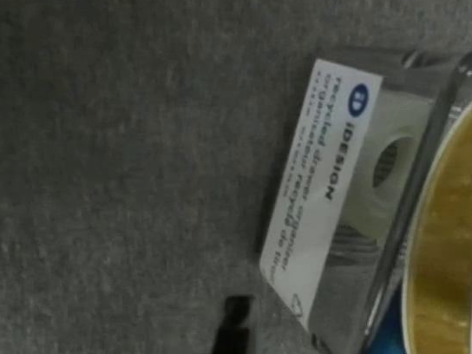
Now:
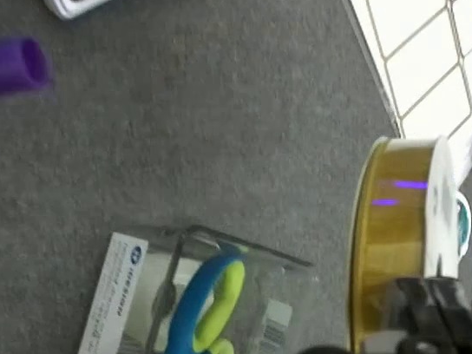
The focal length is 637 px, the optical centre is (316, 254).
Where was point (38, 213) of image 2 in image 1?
[271, 10]
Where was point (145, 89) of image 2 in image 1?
out of view
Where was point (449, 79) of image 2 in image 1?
out of view
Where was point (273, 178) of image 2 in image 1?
out of view
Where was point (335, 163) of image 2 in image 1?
out of view
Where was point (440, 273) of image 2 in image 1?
moved
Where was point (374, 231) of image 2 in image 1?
moved
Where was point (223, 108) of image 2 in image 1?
out of view
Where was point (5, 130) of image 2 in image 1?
out of view
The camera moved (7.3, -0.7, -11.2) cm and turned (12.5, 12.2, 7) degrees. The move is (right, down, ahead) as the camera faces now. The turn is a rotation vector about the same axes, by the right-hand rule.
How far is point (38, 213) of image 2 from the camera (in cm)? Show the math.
Same point in image 1: (271, 10)
Lens distortion: small
Corrected for the turn = (271, 10) rotated by (-12.5, -12.2, -7) degrees = (116, 168)
Shift in x = 116 - 38 = 78 px
Pixels from centre = 116 - 316 = -200 px
Depth = (focal length * move right - pixels from centre * move ahead) / shift = (637 * 7.3 - (-200) * (-11.2)) / 78 = (4650.1 - 2240) / 78 = 2410.1 / 78 = 30.9 cm
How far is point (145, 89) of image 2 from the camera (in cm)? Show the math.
Same point in image 1: out of view, so can't triangulate
Depth: about 34.5 cm
